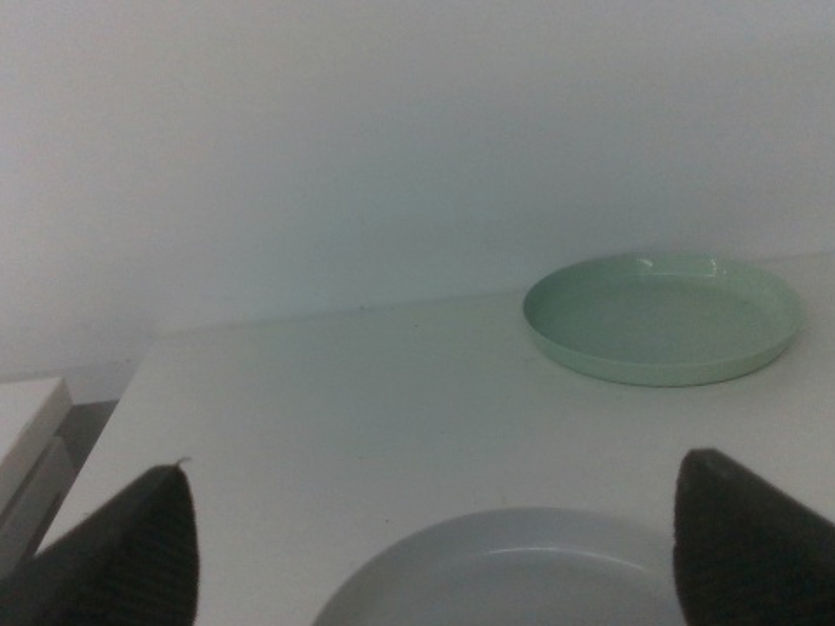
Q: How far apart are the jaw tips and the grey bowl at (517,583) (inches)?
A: 10.7
